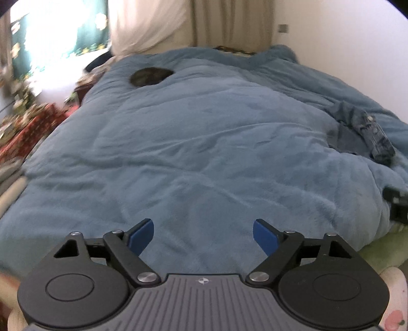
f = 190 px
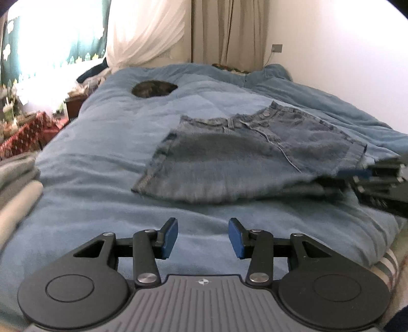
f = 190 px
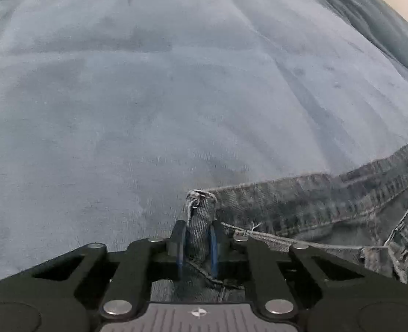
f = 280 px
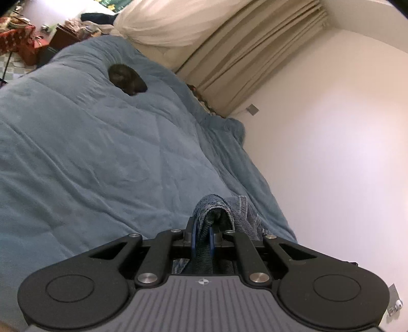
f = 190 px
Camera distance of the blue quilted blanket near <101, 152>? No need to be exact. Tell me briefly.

The depth is 45 cm.

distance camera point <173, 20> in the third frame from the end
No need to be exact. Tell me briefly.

The camera is 125 cm from point <173, 20> in the third frame from the end.

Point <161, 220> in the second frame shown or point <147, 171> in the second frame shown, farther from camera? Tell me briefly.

Point <147, 171> in the second frame shown is the farther one.

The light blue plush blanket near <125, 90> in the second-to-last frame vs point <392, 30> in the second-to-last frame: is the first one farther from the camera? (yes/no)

no

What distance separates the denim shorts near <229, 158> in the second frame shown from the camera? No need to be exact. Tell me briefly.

Its depth is about 32 cm.

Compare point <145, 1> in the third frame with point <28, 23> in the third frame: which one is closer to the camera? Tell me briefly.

That would be point <28, 23> in the third frame.

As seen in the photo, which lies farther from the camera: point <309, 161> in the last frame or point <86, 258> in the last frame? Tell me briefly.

The farther one is point <309, 161> in the last frame.

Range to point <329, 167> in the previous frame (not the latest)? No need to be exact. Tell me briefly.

Approximately 20 cm.

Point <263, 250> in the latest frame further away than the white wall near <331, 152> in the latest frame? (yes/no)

no

